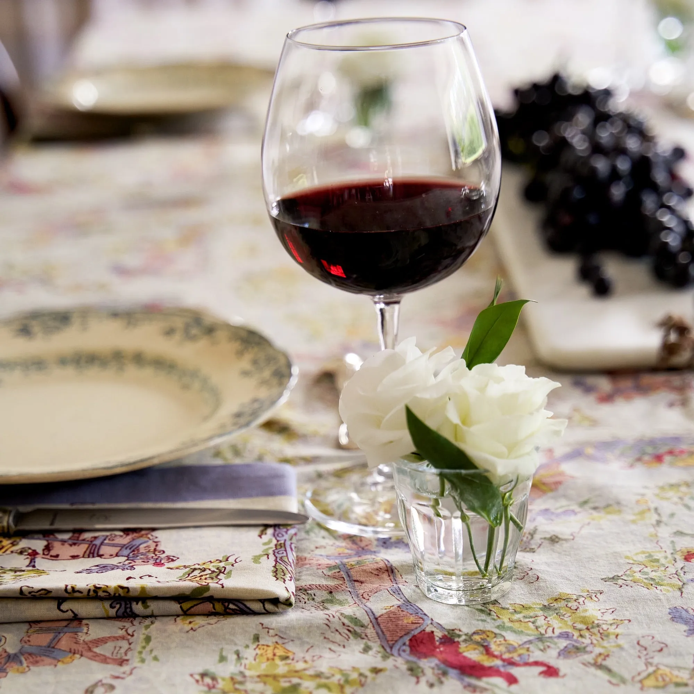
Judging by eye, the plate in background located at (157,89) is 1.33 m from the camera.
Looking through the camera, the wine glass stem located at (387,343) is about 0.62 m away.
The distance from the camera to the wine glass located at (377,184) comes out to 0.59 m.
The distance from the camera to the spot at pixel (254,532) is 0.57 m.
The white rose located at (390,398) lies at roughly 0.49 m from the camera.
